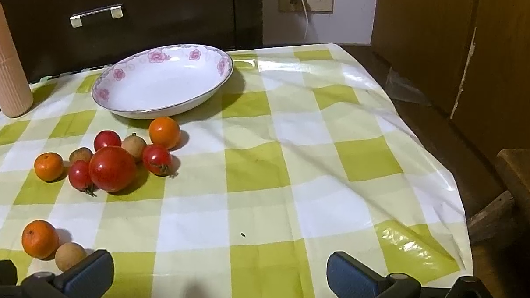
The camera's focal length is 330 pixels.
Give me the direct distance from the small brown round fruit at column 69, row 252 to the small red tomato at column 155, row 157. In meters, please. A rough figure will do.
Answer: ~0.12m
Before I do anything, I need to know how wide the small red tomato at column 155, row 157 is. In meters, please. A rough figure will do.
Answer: ~0.03m
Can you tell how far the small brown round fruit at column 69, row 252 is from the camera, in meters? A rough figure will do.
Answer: ~0.23m
